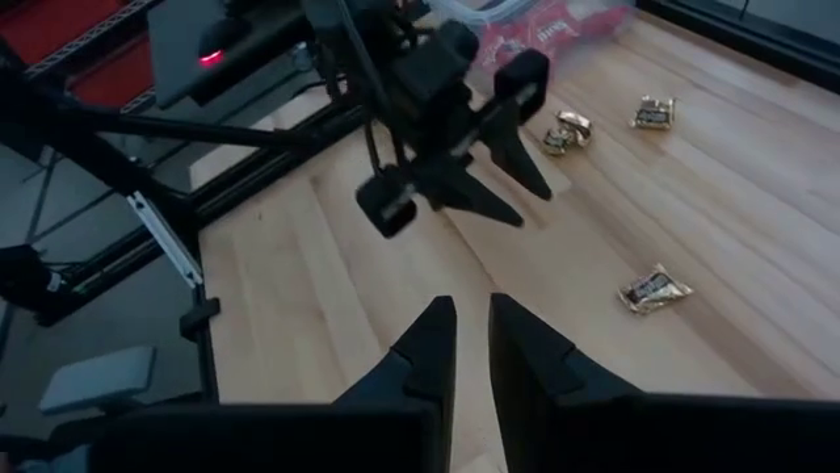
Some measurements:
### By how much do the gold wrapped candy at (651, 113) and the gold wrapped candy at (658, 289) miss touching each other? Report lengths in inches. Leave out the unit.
6.5

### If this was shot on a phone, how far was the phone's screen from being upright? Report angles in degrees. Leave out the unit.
51

